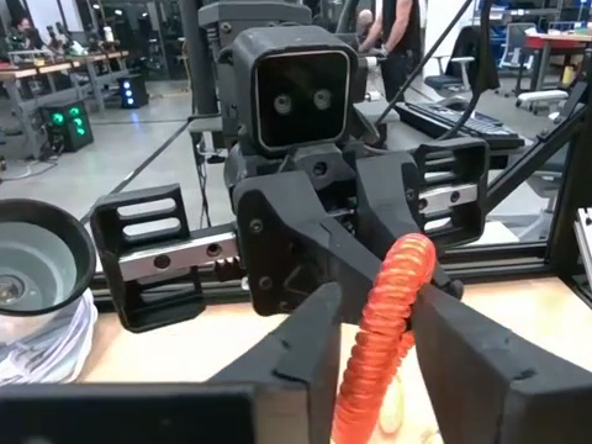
lateral move to align with the white-grey dome at pixel [10, 264] (centimeters; positive means left): +32.8
the white-grey dome at pixel [10, 264] depth along approach from the fingertips (centimeters): 24.6
